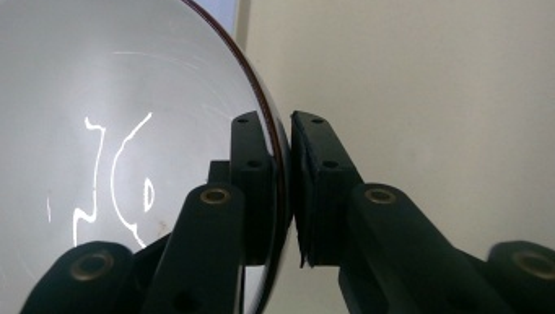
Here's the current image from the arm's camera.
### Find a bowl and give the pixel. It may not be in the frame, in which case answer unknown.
column 72, row 158

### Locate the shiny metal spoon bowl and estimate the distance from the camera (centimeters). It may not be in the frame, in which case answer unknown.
unknown

